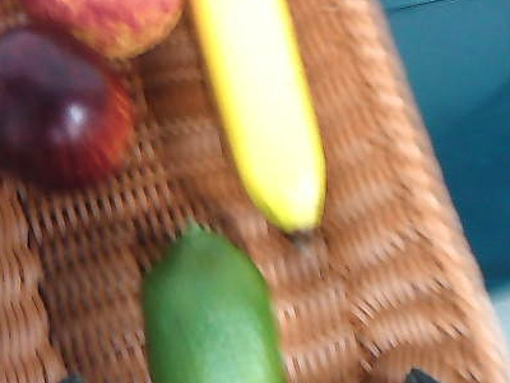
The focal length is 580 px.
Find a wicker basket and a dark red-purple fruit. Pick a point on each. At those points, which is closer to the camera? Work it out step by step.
Wicker basket: at (379, 262), depth ≈ 24.5 cm
Dark red-purple fruit: at (50, 104), depth ≈ 20.5 cm
Comparison: 20.5 < 24.5
Closer to the camera: dark red-purple fruit
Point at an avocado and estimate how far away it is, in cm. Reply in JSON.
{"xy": [213, 347], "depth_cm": 20.1}
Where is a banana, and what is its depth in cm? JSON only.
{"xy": [253, 77], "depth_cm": 23.7}
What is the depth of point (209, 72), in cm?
24.7
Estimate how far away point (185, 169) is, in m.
0.268
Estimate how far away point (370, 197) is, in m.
0.243
